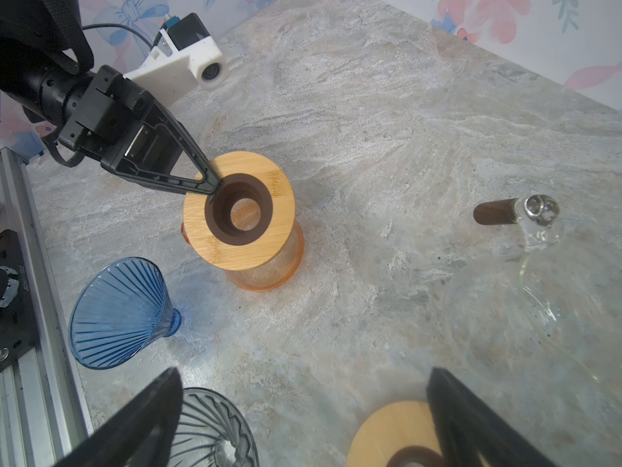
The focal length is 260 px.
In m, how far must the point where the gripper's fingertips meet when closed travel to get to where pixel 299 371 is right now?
0.193

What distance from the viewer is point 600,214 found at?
29.3 cm

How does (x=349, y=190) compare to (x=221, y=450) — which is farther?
(x=349, y=190)

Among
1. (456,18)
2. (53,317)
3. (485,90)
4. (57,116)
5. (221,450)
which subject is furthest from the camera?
(456,18)

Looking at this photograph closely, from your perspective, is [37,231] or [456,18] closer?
[37,231]

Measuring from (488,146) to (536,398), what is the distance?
0.882ft

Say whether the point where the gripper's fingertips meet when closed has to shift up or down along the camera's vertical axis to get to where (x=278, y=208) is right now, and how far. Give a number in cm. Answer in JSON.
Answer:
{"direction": "up", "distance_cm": 7.1}

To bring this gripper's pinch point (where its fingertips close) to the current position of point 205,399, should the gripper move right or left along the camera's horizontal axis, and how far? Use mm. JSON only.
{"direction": "left", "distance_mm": 78}

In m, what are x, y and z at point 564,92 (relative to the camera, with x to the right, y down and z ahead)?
(0.345, -0.180, 0.364)

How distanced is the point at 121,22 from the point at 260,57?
0.880 feet

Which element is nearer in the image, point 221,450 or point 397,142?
point 221,450

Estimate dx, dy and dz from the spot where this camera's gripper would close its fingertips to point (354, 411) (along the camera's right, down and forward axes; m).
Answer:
(0.044, 0.108, 0.155)

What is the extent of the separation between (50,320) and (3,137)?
1.304ft

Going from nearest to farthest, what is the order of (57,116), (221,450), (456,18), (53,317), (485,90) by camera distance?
1. (57,116)
2. (221,450)
3. (53,317)
4. (485,90)
5. (456,18)

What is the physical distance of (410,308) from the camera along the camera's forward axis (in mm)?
280

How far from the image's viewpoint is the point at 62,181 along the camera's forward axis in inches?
16.91

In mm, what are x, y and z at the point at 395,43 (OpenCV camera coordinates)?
(146, -307, 452)

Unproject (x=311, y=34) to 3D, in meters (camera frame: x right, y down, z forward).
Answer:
(0.001, -0.353, 0.495)

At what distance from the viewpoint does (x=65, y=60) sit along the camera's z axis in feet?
0.707

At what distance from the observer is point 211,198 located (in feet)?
0.765

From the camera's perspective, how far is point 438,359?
258mm

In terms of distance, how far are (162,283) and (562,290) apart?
1.296ft

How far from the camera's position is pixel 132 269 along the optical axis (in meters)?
0.262

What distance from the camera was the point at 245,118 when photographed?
1.410ft

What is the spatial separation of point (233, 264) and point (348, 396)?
0.164m

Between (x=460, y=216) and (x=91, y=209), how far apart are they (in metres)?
0.521

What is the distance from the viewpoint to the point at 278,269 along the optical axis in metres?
0.314
